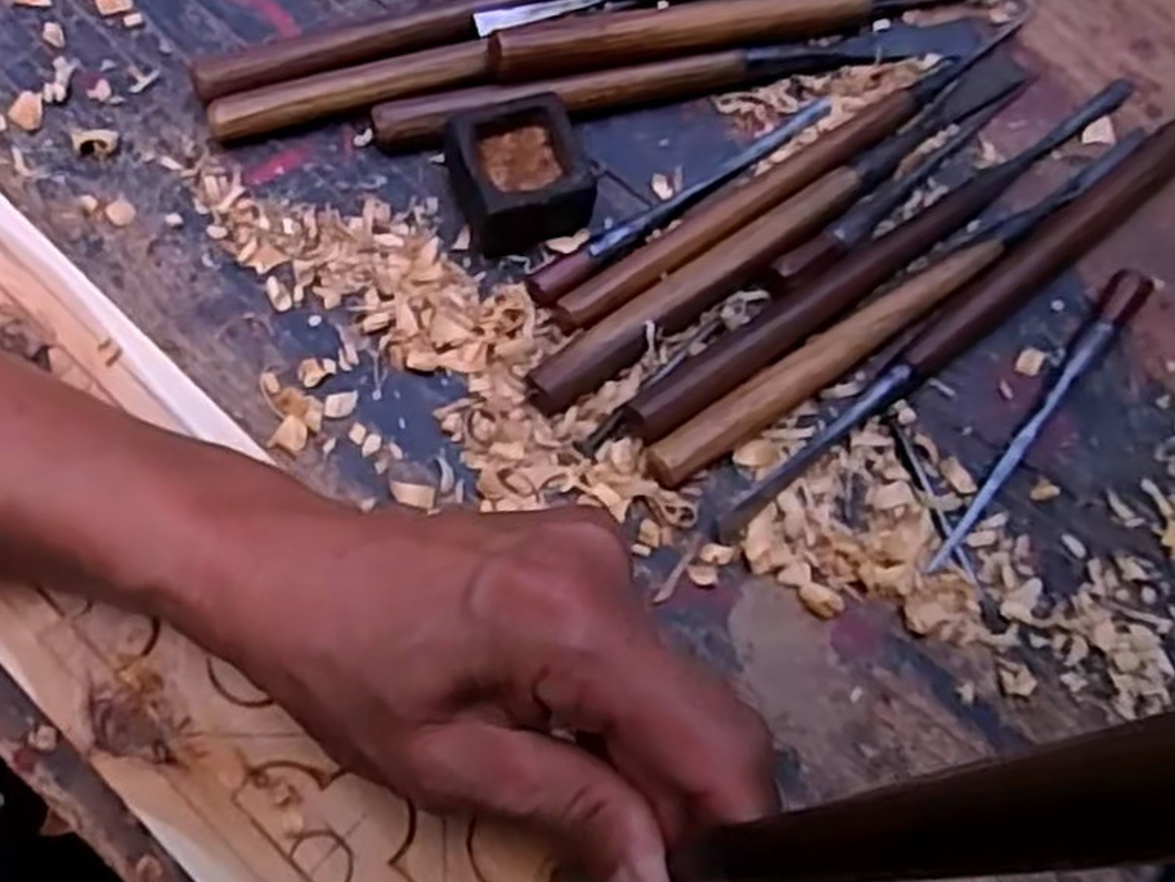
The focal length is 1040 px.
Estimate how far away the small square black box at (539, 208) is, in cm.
38.9
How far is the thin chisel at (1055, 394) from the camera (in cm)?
37.4
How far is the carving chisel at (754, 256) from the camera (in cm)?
39.1
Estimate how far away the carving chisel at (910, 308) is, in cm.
38.3
